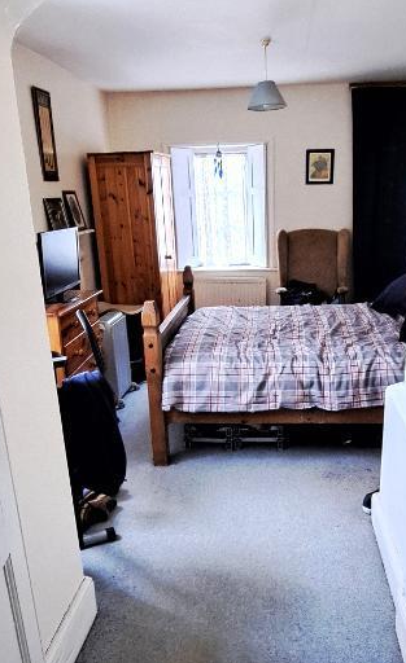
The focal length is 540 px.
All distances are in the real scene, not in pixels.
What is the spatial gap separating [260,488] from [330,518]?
0.45 meters

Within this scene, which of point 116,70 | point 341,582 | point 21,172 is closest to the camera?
point 21,172

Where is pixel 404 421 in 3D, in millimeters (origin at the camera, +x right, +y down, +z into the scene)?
(771, 354, 2037)

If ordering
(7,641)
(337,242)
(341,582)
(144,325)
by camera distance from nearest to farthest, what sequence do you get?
1. (7,641)
2. (341,582)
3. (144,325)
4. (337,242)

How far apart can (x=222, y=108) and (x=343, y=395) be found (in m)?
3.86

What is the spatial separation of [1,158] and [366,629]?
2.04 meters

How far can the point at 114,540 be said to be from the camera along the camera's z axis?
2548 millimetres

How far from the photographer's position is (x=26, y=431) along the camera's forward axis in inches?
64.5

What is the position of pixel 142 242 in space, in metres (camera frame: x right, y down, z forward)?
(-0.55, -0.79, 5.01)

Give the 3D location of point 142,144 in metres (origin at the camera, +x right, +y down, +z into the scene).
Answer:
(-0.65, -1.98, 5.98)

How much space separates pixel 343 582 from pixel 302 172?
462 cm

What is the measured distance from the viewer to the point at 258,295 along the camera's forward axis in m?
6.15

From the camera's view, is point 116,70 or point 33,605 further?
point 116,70

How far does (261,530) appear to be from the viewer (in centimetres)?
260

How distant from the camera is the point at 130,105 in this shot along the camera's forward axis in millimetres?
5886

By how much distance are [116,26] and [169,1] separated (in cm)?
53

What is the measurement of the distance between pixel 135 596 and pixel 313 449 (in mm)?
1594

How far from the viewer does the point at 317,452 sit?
3353 millimetres

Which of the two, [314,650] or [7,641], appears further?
[314,650]

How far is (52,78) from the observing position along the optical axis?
440 centimetres

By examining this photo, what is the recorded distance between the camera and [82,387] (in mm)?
2395

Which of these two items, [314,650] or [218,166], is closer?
[314,650]

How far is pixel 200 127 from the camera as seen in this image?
5.91 m
